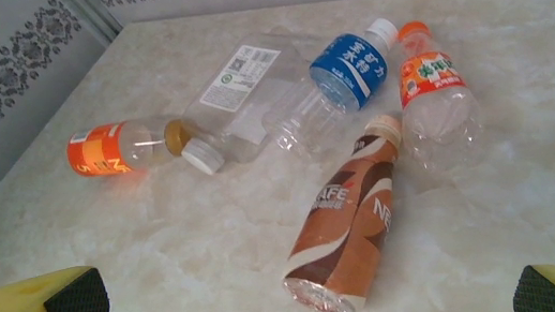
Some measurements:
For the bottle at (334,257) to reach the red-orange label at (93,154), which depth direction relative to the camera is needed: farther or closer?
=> Farther.
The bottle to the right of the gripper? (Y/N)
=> Y.
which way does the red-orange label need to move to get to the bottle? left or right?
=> Right.
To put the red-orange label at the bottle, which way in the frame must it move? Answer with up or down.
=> Down.
